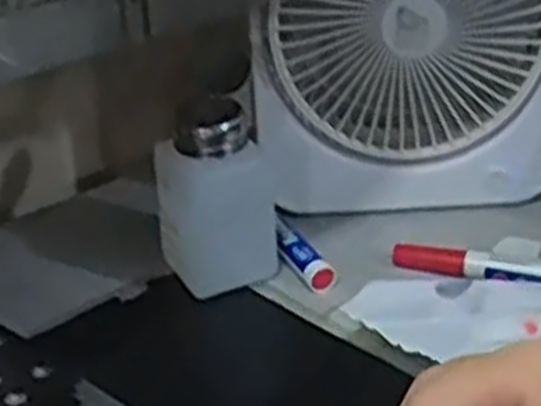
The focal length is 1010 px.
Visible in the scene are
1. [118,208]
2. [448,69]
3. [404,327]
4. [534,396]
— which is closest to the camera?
[534,396]

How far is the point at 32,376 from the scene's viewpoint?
18.85 inches

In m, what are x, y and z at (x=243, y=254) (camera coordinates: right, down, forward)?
(-0.015, 0.029, 0.573)

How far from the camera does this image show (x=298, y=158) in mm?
627

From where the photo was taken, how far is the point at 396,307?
0.55 meters

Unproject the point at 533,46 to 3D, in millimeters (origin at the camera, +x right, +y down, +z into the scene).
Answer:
(158, -95, 596)

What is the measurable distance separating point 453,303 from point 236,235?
126 millimetres

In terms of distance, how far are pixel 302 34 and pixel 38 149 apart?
0.707 feet

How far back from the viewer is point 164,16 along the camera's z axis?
0.72 metres

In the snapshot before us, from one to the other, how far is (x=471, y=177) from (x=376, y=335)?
156 millimetres

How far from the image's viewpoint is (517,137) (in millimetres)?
626

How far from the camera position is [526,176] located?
0.64 metres

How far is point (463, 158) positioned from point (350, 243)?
9.1 cm

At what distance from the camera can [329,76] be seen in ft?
2.07

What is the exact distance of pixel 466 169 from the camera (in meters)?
0.64

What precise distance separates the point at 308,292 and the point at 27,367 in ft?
0.53

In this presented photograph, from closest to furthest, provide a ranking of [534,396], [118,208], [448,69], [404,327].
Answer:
[534,396] < [404,327] < [448,69] < [118,208]

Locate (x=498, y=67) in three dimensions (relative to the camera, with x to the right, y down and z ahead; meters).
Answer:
(0.139, -0.083, 0.606)

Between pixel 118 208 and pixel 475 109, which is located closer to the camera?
pixel 475 109

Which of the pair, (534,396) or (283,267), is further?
(283,267)

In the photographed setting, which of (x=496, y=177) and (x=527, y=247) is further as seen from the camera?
(x=496, y=177)

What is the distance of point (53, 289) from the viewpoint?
0.60m

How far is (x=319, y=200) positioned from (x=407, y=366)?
0.510ft
